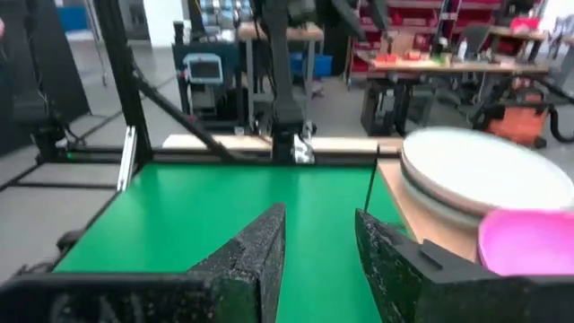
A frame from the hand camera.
the spot at pixel x=474, y=79 vs the spot at pixel x=213, y=13, which is further away
=> the spot at pixel x=474, y=79
Next: the spot at pixel x=43, y=99 or the spot at pixel x=256, y=281, which is closer to the camera?
=> the spot at pixel x=256, y=281
What's the distance between the spot at pixel x=30, y=205 and the spot at pixel x=43, y=99?
=> 1.66 meters
What's the 3D distance the spot at pixel x=191, y=72 to the spot at pixel x=213, y=13?
=> 0.51 meters
Relative to the camera, is the spot at pixel x=30, y=205 nearer than the spot at pixel x=265, y=151? Write 1 for yes and 0 for no.
=> 0
I want to know how far the spot at pixel x=191, y=72 is from the camera.
=> 2.45 meters
How long would a straight line from the spot at pixel x=474, y=79 to the spot at pixel x=265, y=151 be?
=> 3.54 meters
